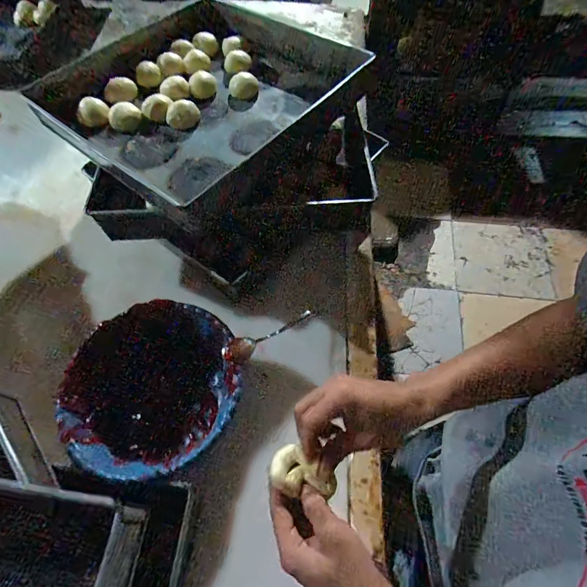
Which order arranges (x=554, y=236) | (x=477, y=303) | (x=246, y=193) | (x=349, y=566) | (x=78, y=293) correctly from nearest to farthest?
(x=349, y=566)
(x=246, y=193)
(x=78, y=293)
(x=477, y=303)
(x=554, y=236)

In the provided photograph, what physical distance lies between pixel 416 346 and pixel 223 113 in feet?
3.83

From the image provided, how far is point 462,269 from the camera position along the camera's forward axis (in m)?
1.64

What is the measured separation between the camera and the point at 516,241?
168.6 centimetres

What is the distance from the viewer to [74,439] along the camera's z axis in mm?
423

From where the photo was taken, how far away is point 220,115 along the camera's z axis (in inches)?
24.13

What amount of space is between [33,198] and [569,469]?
2.861ft

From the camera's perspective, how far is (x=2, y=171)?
0.73m

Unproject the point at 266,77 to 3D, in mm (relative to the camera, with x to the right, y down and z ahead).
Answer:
(-51, -411, 707)

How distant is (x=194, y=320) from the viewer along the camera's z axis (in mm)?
506

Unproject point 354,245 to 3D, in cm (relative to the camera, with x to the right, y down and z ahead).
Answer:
(10.6, -8.3, 64.3)

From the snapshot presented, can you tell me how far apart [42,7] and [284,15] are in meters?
0.65

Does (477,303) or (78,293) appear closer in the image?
(78,293)

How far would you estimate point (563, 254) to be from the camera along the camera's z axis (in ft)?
5.37

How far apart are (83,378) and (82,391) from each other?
16 millimetres

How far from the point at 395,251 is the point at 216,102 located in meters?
1.23

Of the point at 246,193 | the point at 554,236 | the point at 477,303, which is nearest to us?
the point at 246,193

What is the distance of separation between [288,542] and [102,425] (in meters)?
0.26

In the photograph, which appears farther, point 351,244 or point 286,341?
point 351,244

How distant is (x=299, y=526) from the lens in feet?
1.05

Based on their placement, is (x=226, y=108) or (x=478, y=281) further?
(x=478, y=281)

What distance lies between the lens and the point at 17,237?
66.3 centimetres

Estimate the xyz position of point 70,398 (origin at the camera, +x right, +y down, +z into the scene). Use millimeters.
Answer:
(-266, 125, 444)
